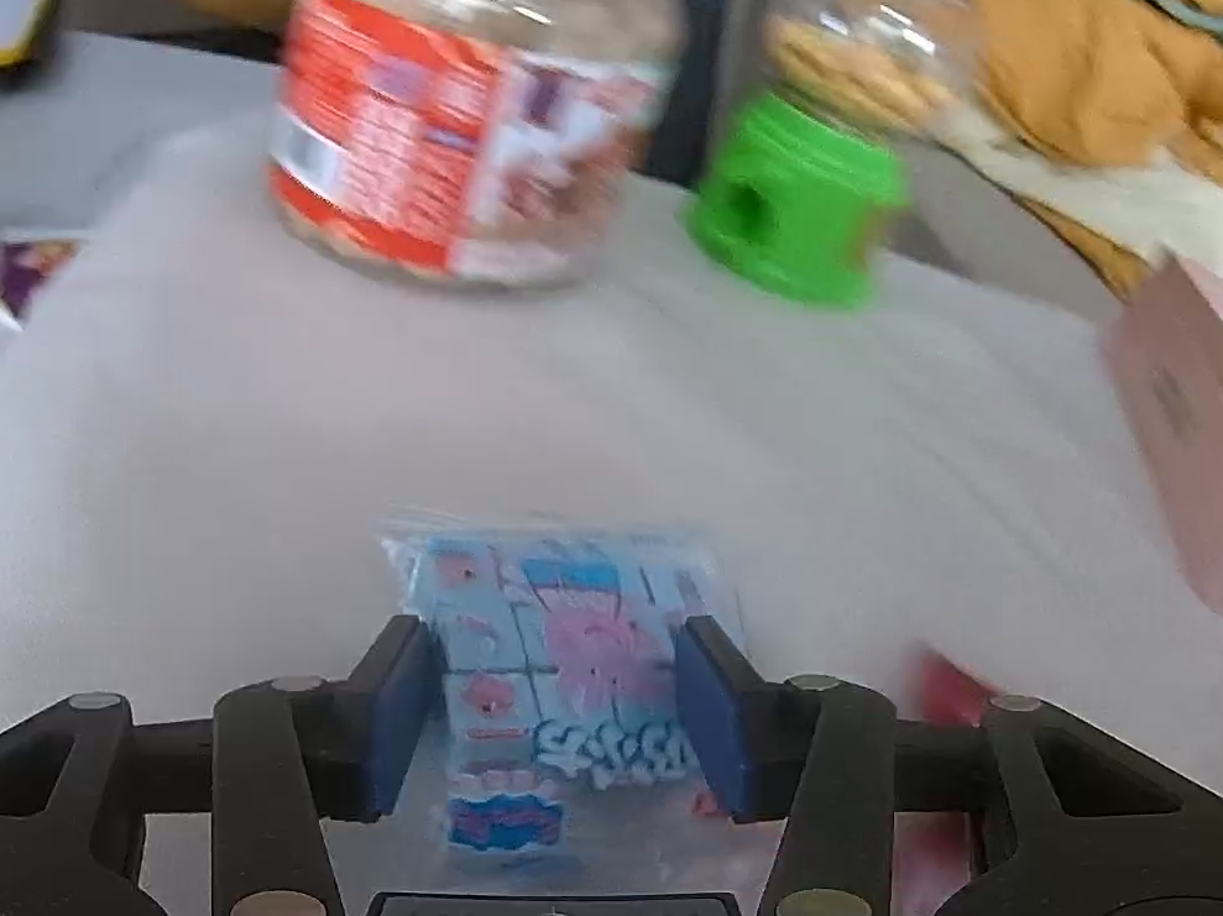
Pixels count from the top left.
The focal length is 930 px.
Assuming grippers parked at each side edge of the image and the closer one picks things up, will the right gripper pick up the green snack dispenser? Answer: yes
Which direction, left or right, would a camera pan that heads away from the grey cloth at pixel column 250, row 397? Answer: right
